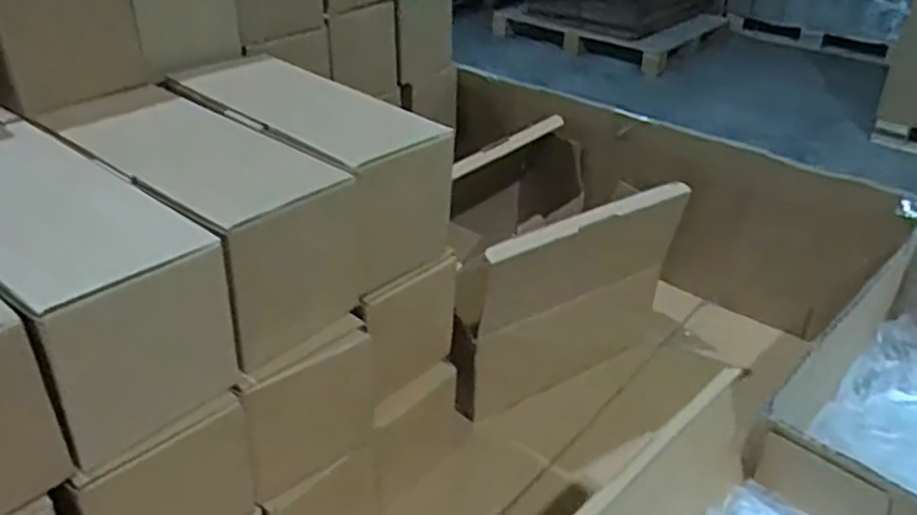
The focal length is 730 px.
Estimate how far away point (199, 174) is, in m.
0.434
